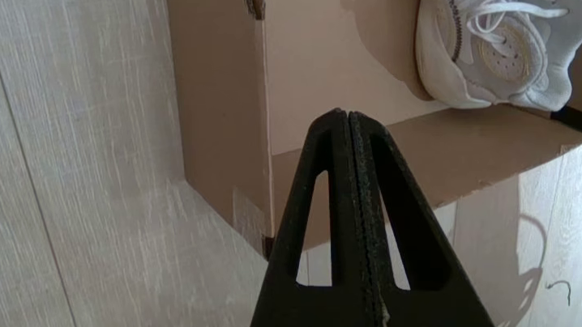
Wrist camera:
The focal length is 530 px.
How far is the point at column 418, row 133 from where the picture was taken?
0.422 meters
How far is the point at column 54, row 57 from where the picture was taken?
0.306 meters
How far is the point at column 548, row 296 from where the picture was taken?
0.744 meters
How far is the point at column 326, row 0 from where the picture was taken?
0.376 meters
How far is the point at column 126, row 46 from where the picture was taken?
0.325 meters
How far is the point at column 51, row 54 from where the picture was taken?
0.305 meters
